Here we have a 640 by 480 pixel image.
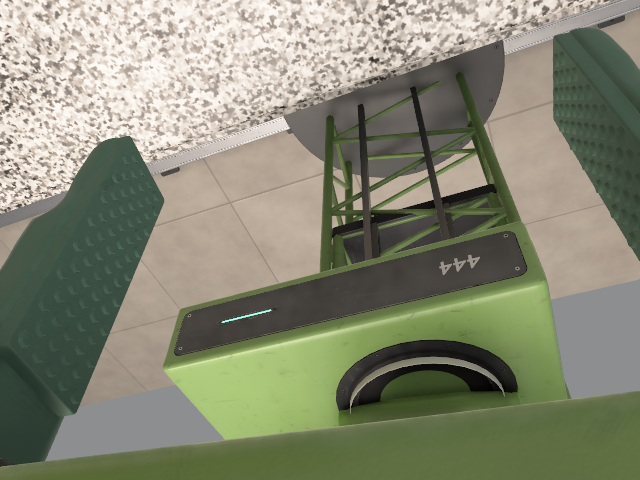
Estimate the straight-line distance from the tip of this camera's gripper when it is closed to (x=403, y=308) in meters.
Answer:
0.350

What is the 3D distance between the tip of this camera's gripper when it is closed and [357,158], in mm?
1213

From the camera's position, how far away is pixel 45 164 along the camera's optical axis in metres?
0.673

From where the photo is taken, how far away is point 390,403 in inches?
21.25

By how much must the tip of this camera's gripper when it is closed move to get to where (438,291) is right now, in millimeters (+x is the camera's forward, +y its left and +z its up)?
(330, -95, -72)

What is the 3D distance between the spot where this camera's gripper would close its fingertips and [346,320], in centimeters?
36.0

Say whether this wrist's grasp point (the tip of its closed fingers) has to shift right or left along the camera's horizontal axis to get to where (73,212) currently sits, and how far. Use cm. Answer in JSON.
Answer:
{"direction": "left", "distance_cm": 5.7}

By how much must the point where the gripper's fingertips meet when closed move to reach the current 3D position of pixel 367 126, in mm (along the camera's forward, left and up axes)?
(1143, -104, 230)

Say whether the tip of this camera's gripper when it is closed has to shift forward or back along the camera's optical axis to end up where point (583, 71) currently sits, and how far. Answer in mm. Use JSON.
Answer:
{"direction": "back", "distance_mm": 32}

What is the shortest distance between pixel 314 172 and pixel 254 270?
0.457m

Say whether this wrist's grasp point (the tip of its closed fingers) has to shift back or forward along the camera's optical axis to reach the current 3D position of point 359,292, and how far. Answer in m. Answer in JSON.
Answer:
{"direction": "forward", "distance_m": 0.364}

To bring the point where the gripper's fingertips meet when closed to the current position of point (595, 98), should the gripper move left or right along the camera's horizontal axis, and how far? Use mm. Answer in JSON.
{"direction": "right", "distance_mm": 48}

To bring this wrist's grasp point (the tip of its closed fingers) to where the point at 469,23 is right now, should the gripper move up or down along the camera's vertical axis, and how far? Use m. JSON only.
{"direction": "up", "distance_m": 0.184}

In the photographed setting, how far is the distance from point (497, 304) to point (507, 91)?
1.183 metres

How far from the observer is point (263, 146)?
1628 mm

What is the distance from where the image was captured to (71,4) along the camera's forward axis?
21.73 inches

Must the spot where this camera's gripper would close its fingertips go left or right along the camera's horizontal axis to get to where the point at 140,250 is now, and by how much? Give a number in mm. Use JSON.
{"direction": "left", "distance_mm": 49}

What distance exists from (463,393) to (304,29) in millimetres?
386

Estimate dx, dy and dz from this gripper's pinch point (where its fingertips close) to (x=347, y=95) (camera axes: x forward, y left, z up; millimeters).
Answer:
(1096, -56, 289)

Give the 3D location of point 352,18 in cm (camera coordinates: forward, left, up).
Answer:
(55.3, -3.2, 21.7)
